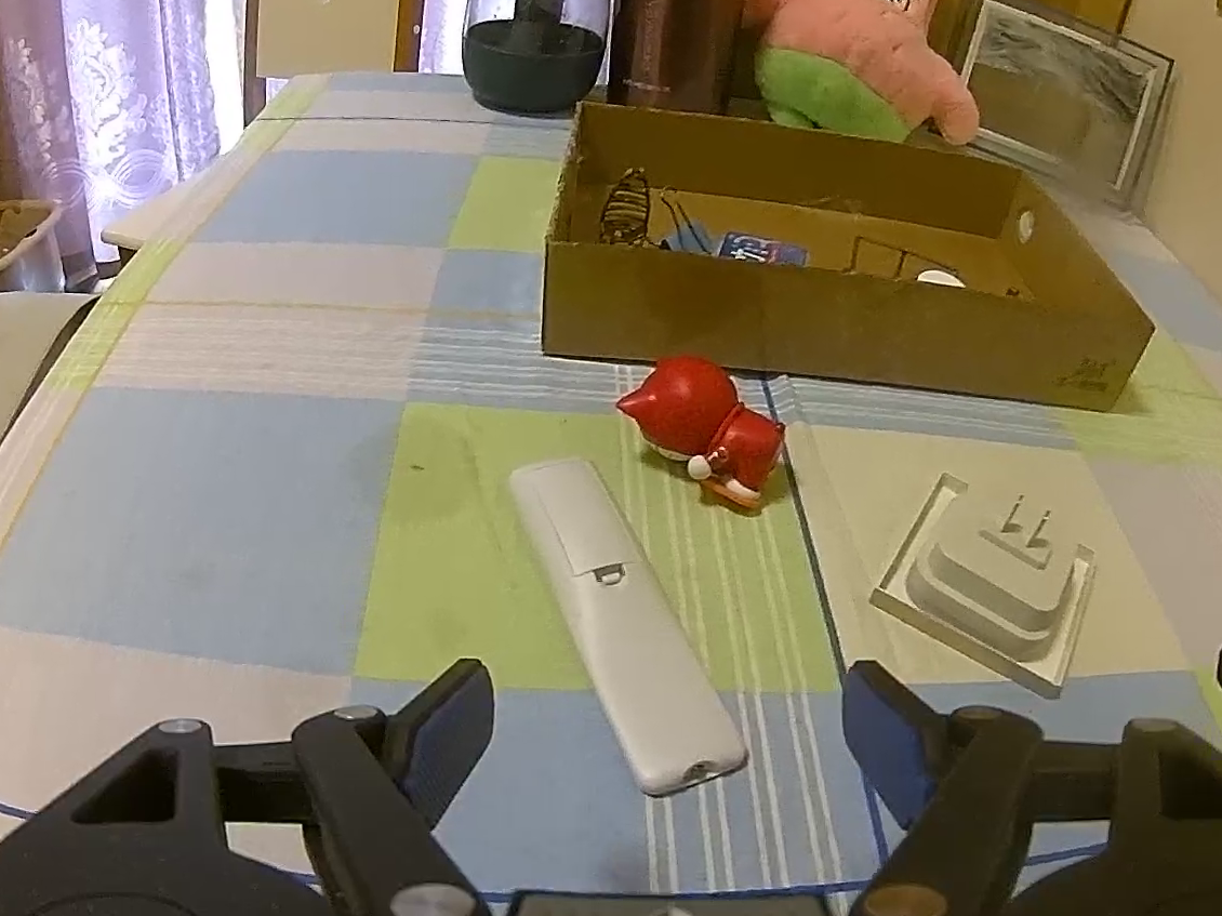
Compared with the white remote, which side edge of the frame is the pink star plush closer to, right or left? Right.
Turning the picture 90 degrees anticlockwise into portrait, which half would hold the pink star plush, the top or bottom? Top.
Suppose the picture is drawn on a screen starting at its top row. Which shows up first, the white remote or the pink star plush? The pink star plush.
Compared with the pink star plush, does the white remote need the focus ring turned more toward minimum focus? Yes.
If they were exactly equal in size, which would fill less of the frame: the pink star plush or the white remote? The pink star plush.
